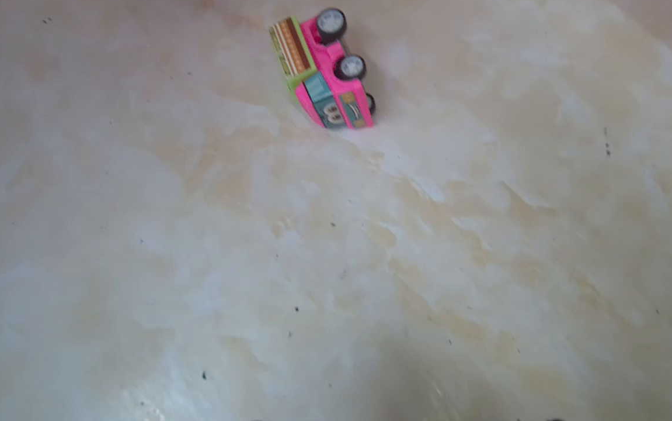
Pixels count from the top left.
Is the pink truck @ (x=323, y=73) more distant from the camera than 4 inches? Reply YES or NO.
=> YES
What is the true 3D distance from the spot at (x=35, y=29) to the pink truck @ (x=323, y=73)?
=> The estimated distance from the pink truck @ (x=323, y=73) to the spot at (x=35, y=29) is 6.5 inches.
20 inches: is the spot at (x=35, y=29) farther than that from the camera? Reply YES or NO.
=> NO
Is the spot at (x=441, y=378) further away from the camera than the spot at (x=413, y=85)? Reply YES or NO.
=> NO
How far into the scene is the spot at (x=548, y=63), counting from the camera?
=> Relative to the camera, the spot at (x=548, y=63) sits at a depth of 7.1 inches.
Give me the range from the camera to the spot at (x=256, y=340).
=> The spot at (x=256, y=340) lies at roughly 6.4 inches from the camera.
